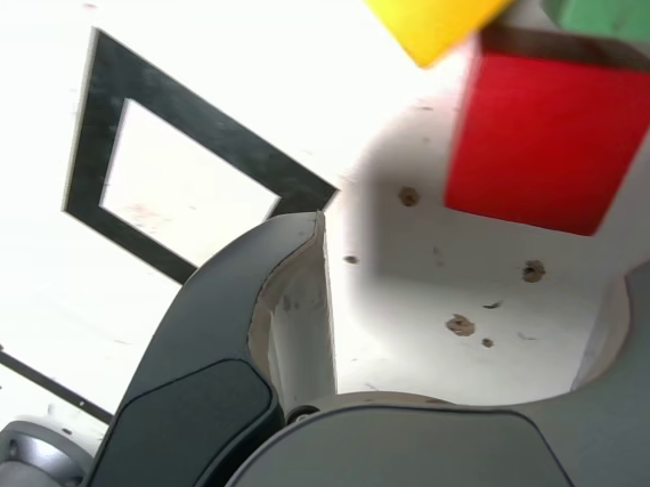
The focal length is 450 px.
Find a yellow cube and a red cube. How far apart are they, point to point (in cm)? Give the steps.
Yellow cube: at (429, 17), depth ≈ 9.5 cm
Red cube: at (563, 106), depth ≈ 9.9 cm
Gap across the image ≈ 3.6 cm
Depth gap = 9.9 − 9.5 = 0.4 cm
Distance = √(gap across the image² + depth gap²) = √(3.6² + 0.4²) = 3.6 cm
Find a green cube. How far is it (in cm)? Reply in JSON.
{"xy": [622, 11], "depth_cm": 8.7}
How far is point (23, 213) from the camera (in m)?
0.230
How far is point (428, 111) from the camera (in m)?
0.146
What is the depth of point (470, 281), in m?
0.179
